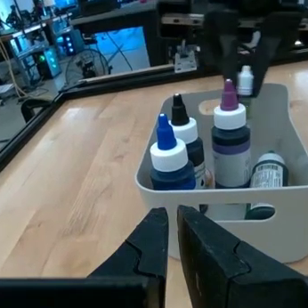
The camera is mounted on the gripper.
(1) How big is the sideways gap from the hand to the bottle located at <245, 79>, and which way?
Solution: Right 8.1 cm.
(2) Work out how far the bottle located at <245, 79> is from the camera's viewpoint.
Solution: Around 25.7 cm.
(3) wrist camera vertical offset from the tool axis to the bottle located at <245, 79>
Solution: Up 3.8 cm.
